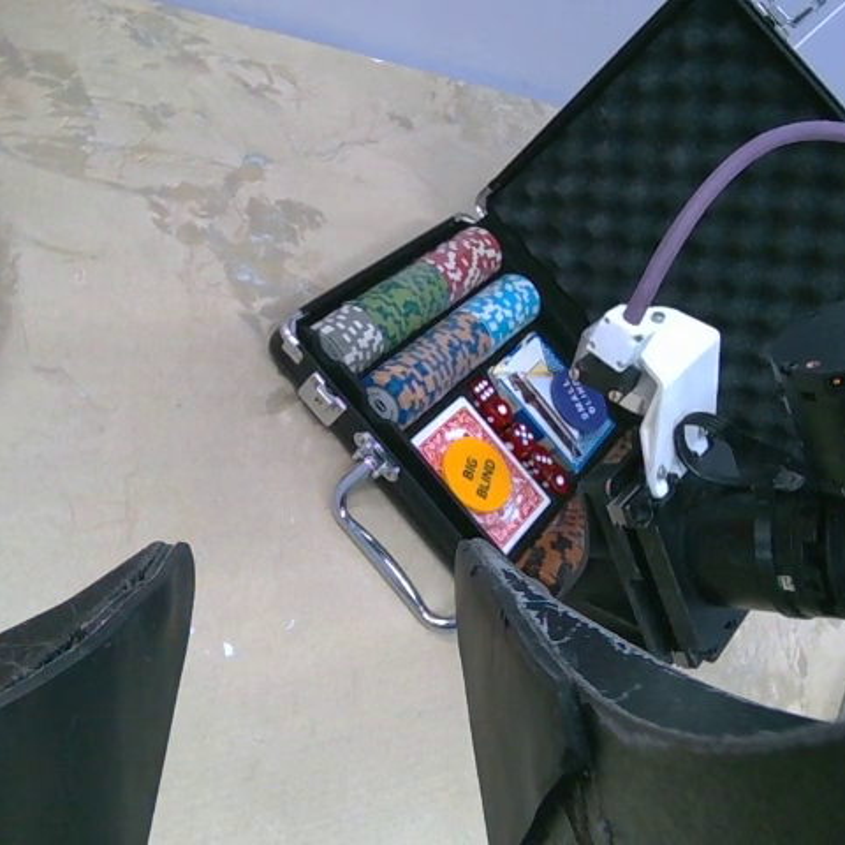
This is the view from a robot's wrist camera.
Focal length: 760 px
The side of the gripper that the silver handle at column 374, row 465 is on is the right.
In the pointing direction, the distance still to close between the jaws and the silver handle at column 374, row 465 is 196mm.
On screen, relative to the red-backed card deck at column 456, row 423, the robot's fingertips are lower.
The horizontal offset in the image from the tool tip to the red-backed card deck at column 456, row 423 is 68mm right.
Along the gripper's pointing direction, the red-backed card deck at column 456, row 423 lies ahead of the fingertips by 246mm.
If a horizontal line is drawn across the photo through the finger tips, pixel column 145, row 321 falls above it.
